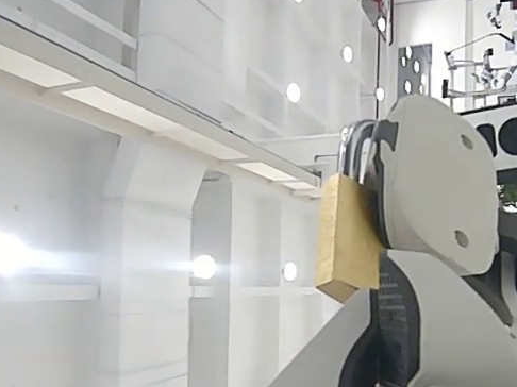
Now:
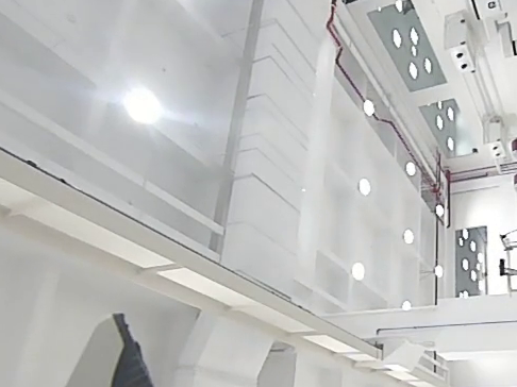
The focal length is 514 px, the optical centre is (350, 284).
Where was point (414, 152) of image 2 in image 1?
out of view
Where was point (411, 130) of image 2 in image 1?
out of view
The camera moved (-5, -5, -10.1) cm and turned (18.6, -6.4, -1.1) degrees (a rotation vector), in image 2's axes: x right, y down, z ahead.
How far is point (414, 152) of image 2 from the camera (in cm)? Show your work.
Same point in image 1: out of view, so can't triangulate
Depth by eye ~ 701.5 cm
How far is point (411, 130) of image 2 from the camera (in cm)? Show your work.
Same point in image 1: out of view, so can't triangulate
Depth by eye ~ 696.6 cm
